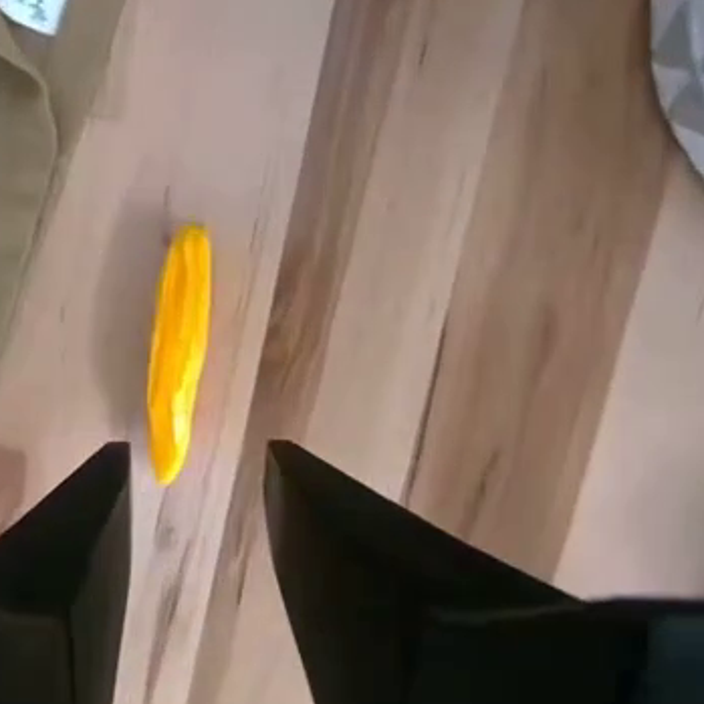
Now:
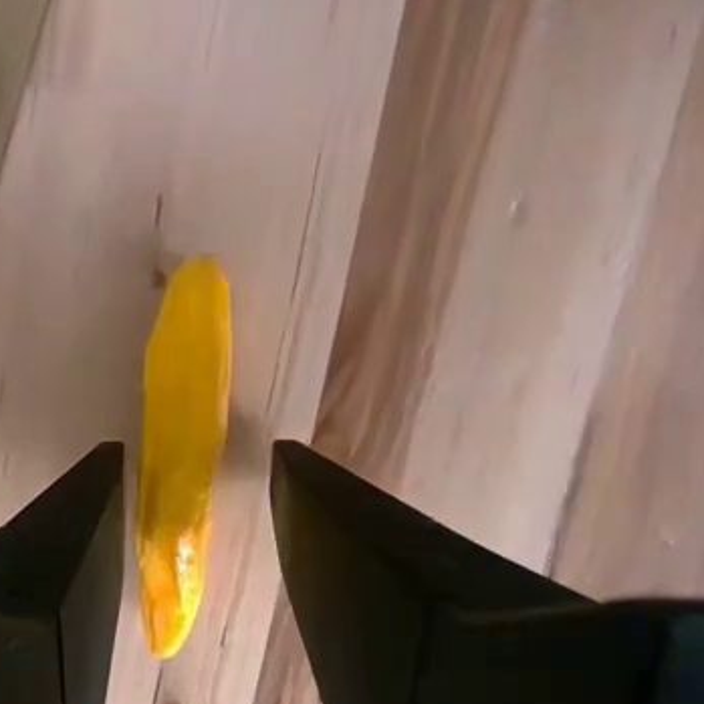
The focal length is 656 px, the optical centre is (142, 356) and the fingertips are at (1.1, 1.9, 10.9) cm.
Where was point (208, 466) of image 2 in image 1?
[195, 354]
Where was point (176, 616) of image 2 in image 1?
[172, 448]
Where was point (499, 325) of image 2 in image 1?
[382, 274]
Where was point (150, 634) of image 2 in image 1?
[155, 467]
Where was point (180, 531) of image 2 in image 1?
[175, 391]
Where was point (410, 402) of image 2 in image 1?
[326, 321]
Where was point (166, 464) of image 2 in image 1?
[168, 353]
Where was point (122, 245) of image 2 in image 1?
[142, 219]
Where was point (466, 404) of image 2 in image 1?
[363, 323]
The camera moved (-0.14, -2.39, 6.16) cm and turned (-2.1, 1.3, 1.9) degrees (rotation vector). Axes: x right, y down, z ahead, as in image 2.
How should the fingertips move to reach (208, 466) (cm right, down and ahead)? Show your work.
Match in image 1: (195, 354)
Lens distortion: small
With the camera's turn undone = (195, 354) rotated by (2.1, -1.3, -1.9) degrees = (180, 328)
Shift in y = 328 − 466 = -138 px
Pixels from centre = 328 − 356 = -28 px
Depth = (focal length × move down − pixels from centre × move ahead) ÷ shift = (656 × (-2.39) − (-28) × 6.16) ÷ (-138) = (-1567.84 − (-172.48)) ÷ (-138) = -1395.36 ÷ (-138) = 10.1 cm
Right of the camera = (x − centre x) × depth ÷ focal length = (208 − 142) × 10.1 ÷ 656 = 1.0 cm
Down from the camera = (y − centre y) × depth ÷ focal length = (466 − 356) × 10.1 ÷ 656 = 1.7 cm
From the fingertips = (right, down, depth) − fingertips = (1.0, 1.7, 10.1) − (1.1, 1.9, 10.9) = (-0.1, -0.2, -0.8) cm
Between the fingers? yes
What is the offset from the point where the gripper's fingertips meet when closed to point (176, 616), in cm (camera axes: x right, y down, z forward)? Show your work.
Match in image 1: (172, 448)
Lens distortion: small
With the camera's turn undone = (172, 448) rotated by (2.1, -1.3, -1.9) degrees = (160, 423)
Shift in y = 423 − 616 = -193 px
Pixels from centre = 423 − 356 = 67 px
Depth = (focal length × move down − pixels from centre × move ahead) ÷ shift = (656 × (-2.39) − 67 × 6.16) ÷ (-193) = (-1567.84 − 412.72) ÷ (-193) = -1980.56 ÷ (-193) = 10.3 cm
Right of the camera = (x − centre x) × depth ÷ focal length = (176 − 142) × 10.3 ÷ 656 = 0.5 cm
Down from the camera = (y − centre y) × depth ÷ focal length = (616 − 356) × 10.3 ÷ 656 = 4.1 cm
From the fingertips = (right, down, depth) − fingertips = (0.5, 4.1, 10.3) − (1.1, 1.9, 10.9) = (-0.6, 2.2, -0.6) cm
Between the fingers? no
